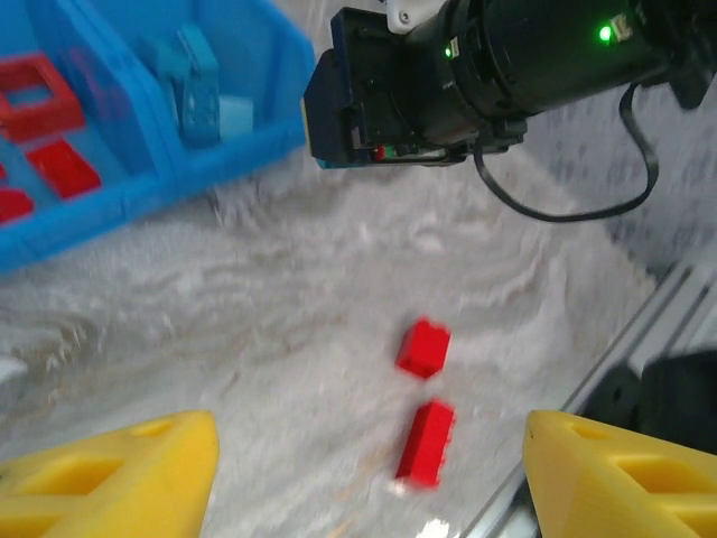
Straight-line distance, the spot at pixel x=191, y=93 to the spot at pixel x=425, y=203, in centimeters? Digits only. 26.3
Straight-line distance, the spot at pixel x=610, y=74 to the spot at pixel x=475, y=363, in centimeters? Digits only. 30.2
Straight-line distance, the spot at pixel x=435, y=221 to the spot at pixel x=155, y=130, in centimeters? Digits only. 28.2
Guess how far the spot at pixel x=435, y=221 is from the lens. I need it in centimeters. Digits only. 47.4
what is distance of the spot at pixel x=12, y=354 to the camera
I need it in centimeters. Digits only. 29.9
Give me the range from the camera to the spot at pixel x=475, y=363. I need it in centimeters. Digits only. 40.4
